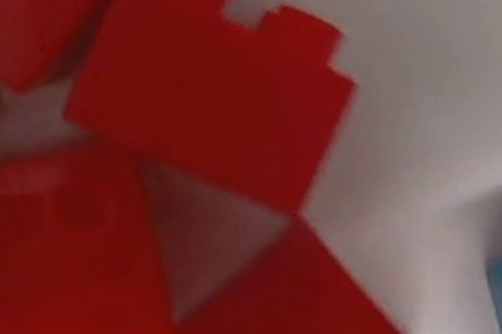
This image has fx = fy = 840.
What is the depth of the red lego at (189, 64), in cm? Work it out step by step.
Actual span: about 3.1 cm
Edge pixels: (100, 25), (334, 127)
Apparent span = sqrt((334 - 100)^2 + (127 - 25)^2) = 255 px
Depth = focal length * actual span / apparent span = 840 * 3.1 / 255 = 10.2 cm
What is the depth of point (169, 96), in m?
0.100
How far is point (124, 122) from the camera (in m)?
0.100
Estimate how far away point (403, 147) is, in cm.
13.9
